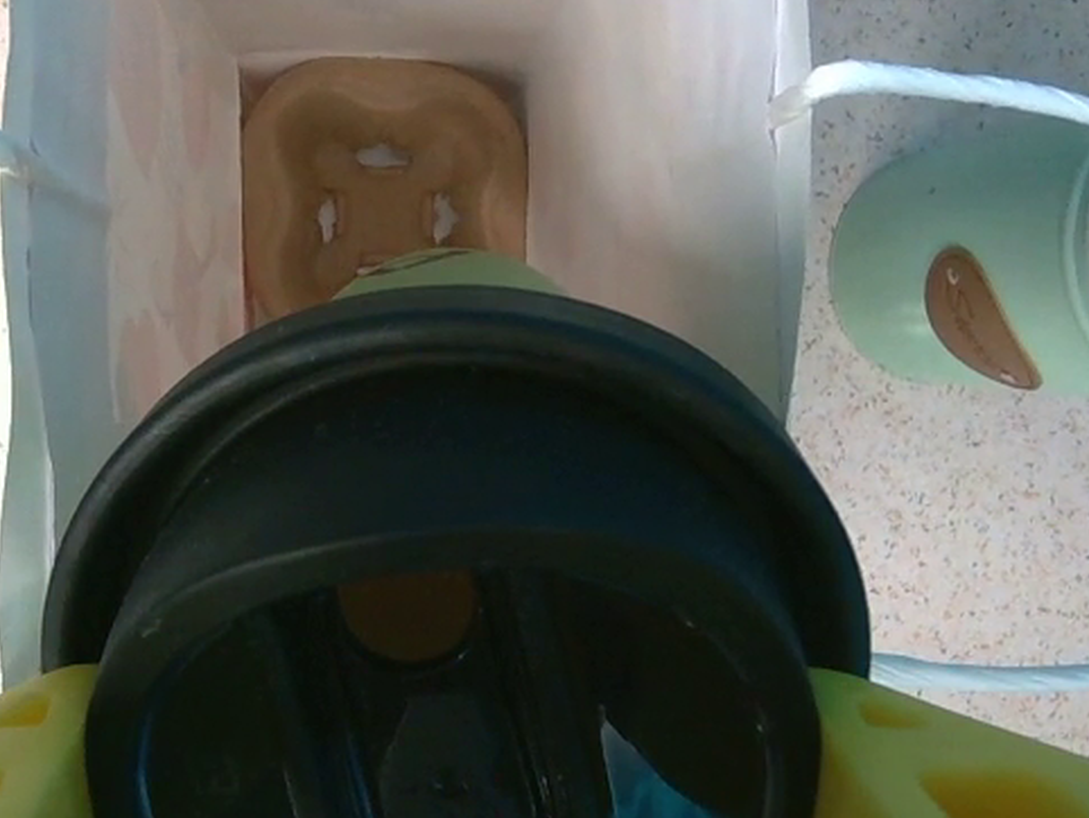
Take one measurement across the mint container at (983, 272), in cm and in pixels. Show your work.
Physical span: about 9.5 cm
Edge pixels: (996, 127), (996, 387)
Span in the image = 387 - 127 = 260 px
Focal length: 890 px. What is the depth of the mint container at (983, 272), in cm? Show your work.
Distance from the camera = focal length * physical span / span in the image = 890 * 9.5 / 260 = 32.5 cm
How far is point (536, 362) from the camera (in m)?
0.079
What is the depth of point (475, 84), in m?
0.338
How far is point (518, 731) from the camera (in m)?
0.084
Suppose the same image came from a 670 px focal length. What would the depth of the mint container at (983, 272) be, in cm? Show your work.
Distance from the camera = focal length * physical span / span in the image = 670 * 9.5 / 260 = 24.5 cm
